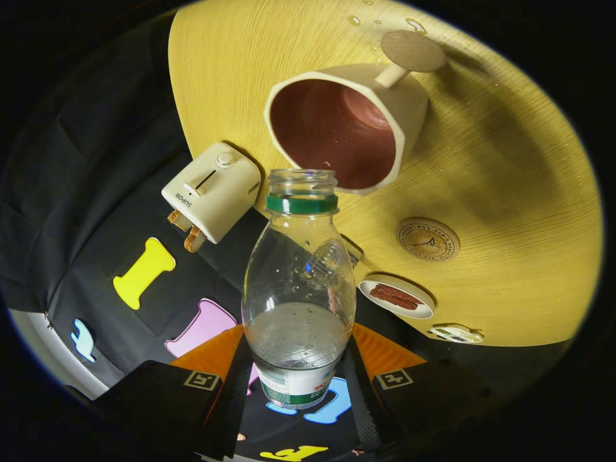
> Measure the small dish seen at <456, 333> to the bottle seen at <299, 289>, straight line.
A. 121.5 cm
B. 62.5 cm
B
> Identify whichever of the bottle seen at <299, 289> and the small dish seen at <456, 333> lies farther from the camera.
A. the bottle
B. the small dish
B
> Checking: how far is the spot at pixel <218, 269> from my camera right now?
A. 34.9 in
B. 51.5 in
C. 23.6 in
C
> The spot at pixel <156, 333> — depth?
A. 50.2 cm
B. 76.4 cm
A
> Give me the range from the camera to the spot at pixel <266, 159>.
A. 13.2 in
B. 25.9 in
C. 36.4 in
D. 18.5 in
A
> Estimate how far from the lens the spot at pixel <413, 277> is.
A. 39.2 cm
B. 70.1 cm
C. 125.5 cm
A
